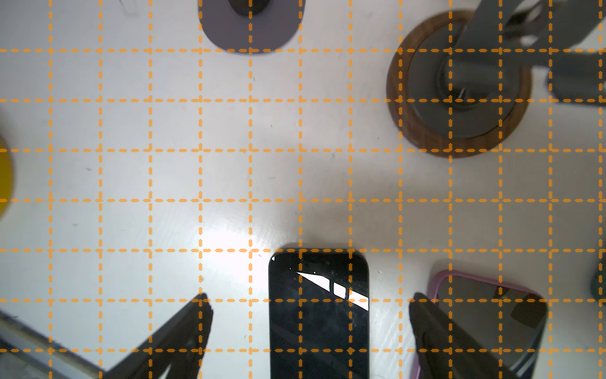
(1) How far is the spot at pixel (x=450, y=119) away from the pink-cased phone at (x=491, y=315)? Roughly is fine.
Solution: Around 13 centimeters
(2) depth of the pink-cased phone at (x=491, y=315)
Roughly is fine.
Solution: Around 14 centimeters
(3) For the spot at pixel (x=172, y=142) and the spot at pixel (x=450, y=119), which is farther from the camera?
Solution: The spot at pixel (x=172, y=142)
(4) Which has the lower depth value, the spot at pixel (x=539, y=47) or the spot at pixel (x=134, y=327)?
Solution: The spot at pixel (x=539, y=47)
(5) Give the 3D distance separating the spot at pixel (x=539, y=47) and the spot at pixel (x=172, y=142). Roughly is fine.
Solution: Around 21 centimeters
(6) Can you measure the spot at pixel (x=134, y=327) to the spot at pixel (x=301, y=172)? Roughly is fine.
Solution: Around 18 centimeters
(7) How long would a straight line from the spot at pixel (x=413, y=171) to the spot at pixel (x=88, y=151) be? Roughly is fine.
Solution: Around 26 centimeters
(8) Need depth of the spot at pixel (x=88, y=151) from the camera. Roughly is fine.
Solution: Around 17 centimeters
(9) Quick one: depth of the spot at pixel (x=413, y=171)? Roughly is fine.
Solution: Around 15 centimeters
